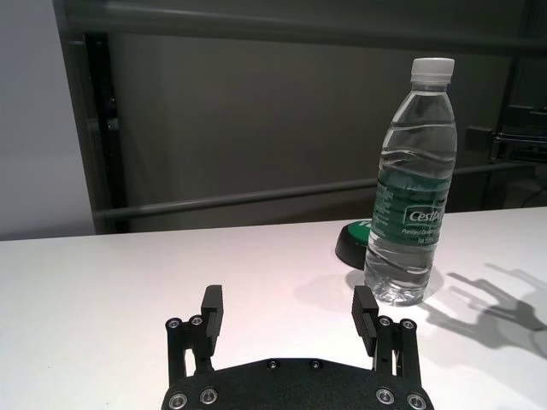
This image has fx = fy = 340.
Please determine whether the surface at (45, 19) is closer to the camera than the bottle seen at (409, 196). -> no
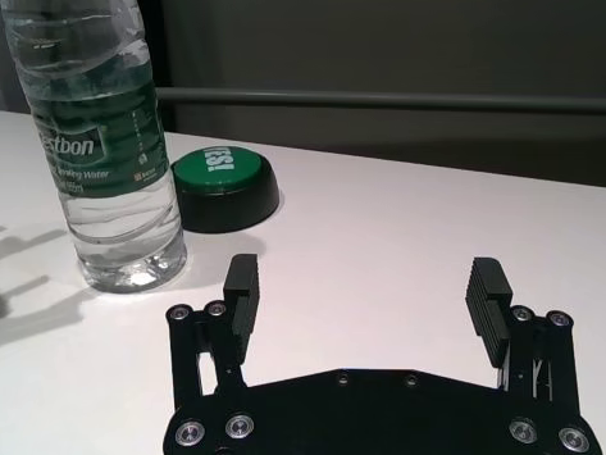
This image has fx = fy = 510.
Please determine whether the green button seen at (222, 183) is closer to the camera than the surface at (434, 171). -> yes
